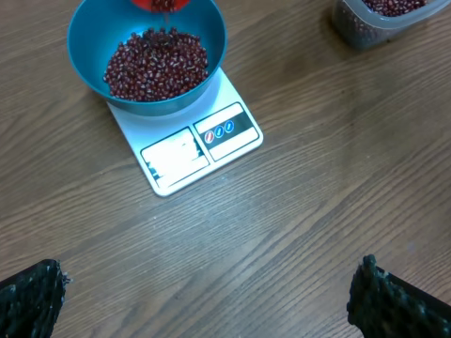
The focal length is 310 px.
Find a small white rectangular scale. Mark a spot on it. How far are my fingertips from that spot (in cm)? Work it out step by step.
Where the fingertips would meet: at (209, 277), depth ≈ 9.5 cm
Small white rectangular scale: at (185, 142), depth ≈ 37.4 cm
Ahead = object depth − fingertip depth = 37.4 − 9.5 = 27.9 cm
Right of the fingertips ≈ -3.2 cm
Down from the fingertips ≈ -6.7 cm
Distance = √(ahead² + right² + down²) = √(27.9² + (-3.2)² + (-6.7)²) = 28.9 cm
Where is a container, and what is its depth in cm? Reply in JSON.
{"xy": [365, 28], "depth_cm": 40.2}
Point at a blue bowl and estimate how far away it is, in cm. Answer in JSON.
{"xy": [105, 20], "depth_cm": 35.7}
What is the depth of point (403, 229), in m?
0.373
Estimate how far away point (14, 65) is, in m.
0.419
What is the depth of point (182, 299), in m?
0.339
